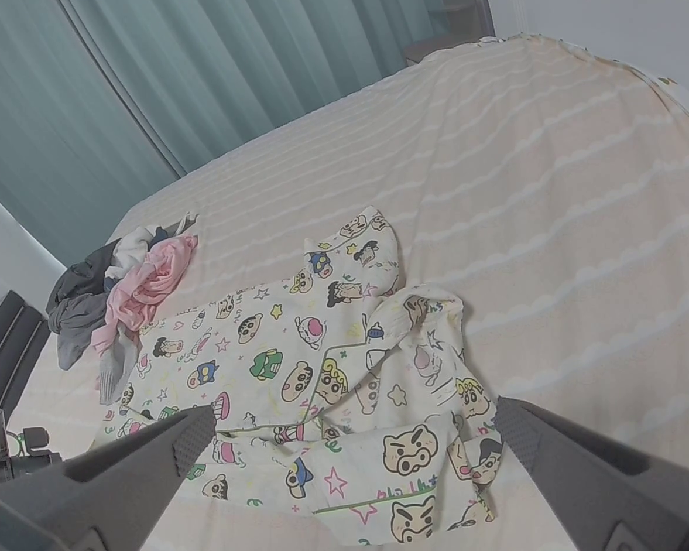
(1) How far back from the lens is the point at x=559, y=376? I need it in meters.
Solution: ~0.245 meters
(2) Depth-wise, which is further back, the point at x=484, y=9 or the point at x=452, y=407?
Solution: the point at x=484, y=9
(3) Find the depth of the point at x=128, y=165. I need it in meters.
Solution: ~1.523 meters
